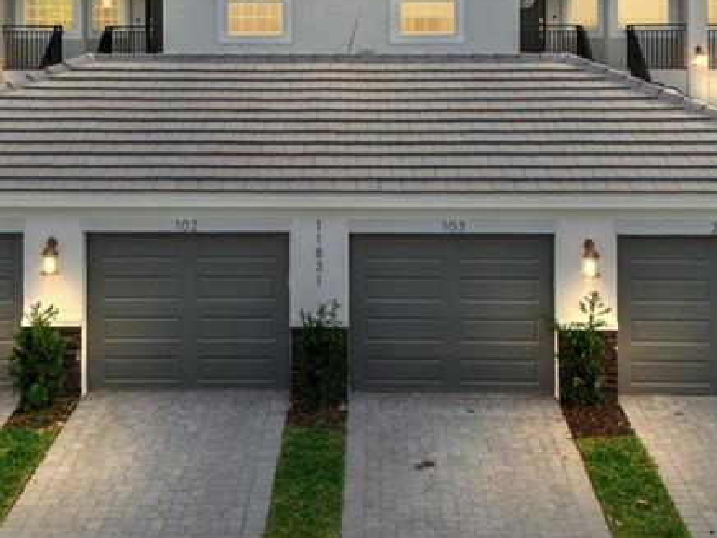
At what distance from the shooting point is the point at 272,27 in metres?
25.0

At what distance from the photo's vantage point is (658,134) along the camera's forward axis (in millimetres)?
16089

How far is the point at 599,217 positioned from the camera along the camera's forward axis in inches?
584

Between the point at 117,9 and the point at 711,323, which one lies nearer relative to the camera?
the point at 711,323

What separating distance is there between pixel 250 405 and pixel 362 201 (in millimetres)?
2947

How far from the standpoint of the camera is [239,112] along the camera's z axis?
17.1m

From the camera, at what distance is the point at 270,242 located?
15.1 metres

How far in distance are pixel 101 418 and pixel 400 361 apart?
387 cm

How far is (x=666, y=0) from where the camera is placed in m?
28.3

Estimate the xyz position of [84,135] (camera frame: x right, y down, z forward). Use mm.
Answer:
(-3862, -1880, 16130)

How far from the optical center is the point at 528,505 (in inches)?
464

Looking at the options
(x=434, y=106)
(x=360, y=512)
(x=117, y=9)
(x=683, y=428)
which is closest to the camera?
(x=360, y=512)

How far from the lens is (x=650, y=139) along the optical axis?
52.4 ft

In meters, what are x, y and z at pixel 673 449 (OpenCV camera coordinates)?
(3.57, 2.04, 13.29)

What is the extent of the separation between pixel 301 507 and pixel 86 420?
3.82m

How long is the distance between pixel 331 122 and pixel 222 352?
3826mm

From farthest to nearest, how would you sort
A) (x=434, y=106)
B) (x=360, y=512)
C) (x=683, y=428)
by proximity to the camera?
(x=434, y=106) > (x=683, y=428) > (x=360, y=512)

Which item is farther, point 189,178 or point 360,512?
point 189,178

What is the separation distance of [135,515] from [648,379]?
23.3ft

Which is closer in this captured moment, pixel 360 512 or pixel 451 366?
pixel 360 512

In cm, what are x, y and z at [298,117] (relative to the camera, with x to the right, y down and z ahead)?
(-89, -223, 1689)

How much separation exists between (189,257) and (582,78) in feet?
23.5

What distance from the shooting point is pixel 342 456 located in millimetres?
13025
